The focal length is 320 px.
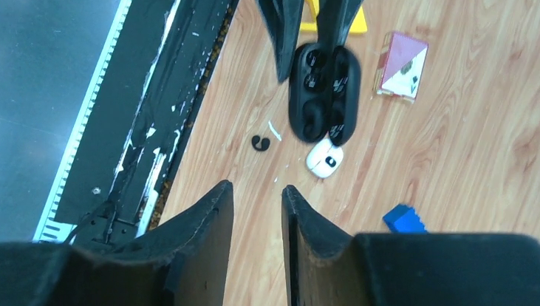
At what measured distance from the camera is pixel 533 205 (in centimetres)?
57.1

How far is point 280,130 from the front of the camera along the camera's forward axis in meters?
0.46

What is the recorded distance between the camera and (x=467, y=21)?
51.3cm

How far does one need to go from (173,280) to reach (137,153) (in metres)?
0.40

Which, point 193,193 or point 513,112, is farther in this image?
point 513,112

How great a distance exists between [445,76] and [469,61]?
53 millimetres

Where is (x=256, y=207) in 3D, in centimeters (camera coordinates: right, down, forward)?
(-2.0, 8.0, 46.7)

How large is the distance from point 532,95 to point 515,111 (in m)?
0.04

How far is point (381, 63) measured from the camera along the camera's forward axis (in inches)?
18.87

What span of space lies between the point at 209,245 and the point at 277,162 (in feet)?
1.23

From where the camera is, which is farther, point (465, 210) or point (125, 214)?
point (465, 210)

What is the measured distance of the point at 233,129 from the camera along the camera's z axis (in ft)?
1.48

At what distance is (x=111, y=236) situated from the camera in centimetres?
42.5

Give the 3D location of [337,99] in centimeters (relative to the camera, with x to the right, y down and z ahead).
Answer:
(4.2, -3.3, 19.6)

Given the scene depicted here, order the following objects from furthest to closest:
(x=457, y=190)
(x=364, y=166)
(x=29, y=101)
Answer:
(x=457, y=190) > (x=364, y=166) > (x=29, y=101)

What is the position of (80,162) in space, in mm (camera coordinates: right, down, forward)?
(-248, 12, 410)

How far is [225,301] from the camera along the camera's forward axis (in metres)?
0.47

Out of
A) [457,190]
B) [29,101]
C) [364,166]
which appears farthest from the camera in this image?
[457,190]

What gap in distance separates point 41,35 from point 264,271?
435mm

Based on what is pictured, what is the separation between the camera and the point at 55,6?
389mm

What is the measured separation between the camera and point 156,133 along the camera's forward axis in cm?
43.0

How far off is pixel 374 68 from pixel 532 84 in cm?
30.5

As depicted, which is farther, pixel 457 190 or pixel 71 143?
pixel 457 190
